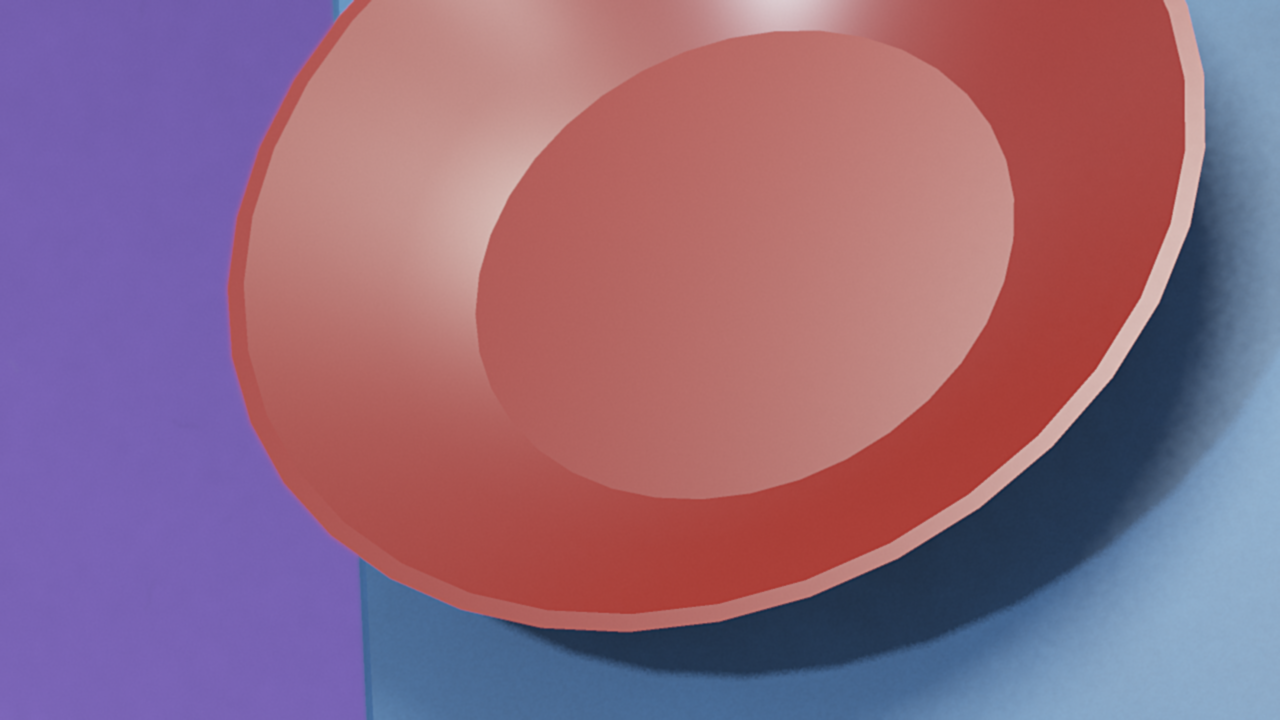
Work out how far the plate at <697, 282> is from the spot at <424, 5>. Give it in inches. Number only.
2.9

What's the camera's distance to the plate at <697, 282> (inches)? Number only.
28.2

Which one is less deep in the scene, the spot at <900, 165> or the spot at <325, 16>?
spot at <900, 165>

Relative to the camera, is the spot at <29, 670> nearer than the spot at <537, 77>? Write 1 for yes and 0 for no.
0

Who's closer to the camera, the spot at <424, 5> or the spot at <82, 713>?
spot at <424, 5>

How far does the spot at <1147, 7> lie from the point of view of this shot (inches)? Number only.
27.3

